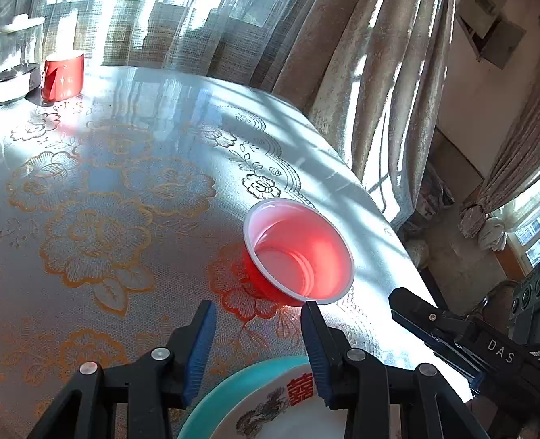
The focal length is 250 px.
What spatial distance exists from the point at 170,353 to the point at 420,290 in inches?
16.89

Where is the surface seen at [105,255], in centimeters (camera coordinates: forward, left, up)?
(18.4, 14.6, -2.9)

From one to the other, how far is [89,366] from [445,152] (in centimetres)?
238.5

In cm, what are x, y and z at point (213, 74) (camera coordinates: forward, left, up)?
(84.8, 21.4, 58.1)

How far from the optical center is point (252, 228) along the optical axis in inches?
8.61

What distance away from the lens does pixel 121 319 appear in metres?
0.16

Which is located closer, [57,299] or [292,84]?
[57,299]

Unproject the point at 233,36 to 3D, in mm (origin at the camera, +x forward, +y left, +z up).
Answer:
(753, 128, 707)

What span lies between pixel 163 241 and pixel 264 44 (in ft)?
3.00

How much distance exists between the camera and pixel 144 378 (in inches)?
2.27

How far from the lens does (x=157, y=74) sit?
507mm

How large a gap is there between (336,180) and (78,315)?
1.517ft

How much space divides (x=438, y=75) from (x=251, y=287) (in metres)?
1.23

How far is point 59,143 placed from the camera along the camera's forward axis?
0.777 ft

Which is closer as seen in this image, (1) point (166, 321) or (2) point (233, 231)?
(1) point (166, 321)

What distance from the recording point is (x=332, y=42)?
0.71 m

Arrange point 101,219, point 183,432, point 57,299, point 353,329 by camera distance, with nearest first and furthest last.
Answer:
1. point 183,432
2. point 57,299
3. point 101,219
4. point 353,329

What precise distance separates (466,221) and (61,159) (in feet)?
6.82

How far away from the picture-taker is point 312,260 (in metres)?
0.27

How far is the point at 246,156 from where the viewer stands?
38.9cm

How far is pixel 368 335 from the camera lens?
25.1 centimetres

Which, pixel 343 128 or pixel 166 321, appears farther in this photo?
pixel 343 128

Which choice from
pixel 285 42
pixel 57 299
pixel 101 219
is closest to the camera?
pixel 57 299
